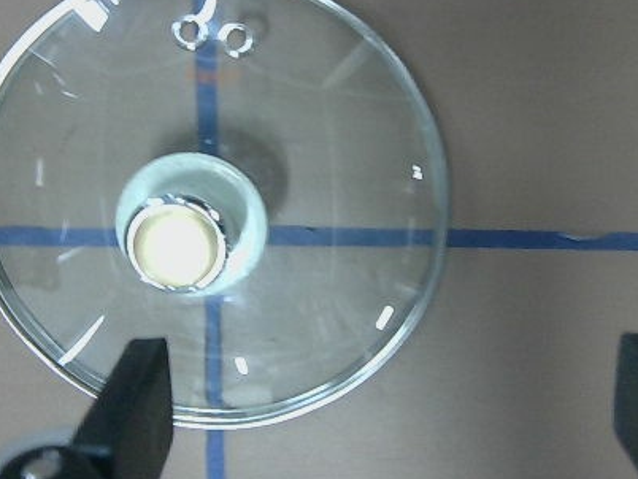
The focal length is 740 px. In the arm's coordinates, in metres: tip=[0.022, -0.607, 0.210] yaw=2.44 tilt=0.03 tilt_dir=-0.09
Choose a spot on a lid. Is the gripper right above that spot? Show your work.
Lid: pixel (207, 164)
Spot straight below the gripper: (381, 163)
Offset right in the image ≈ -0.079 m
Offset up in the image ≈ 0.007 m
Image right, in the arm's axes = (cos(yaw), sin(yaw)) = (cos(2.44), sin(2.44)) = (-0.764, 0.645)
Image up, in the arm's axes = (-sin(yaw), cos(yaw)) = (-0.645, -0.764)
Move = offset right × image right + offset up × image up = -0.079 × (-0.764, 0.645) + 0.007 × (-0.645, -0.764) = (0.056, -0.056) m
Target = tip + move = (0.022, -0.607) + (0.056, -0.056) = (0.078, -0.663) m
Distance to move = √(0.056² + (-0.056)²) = 0.079 m
Lined up (within 0.02 m)? 0.079 ≥ 0.02, so no
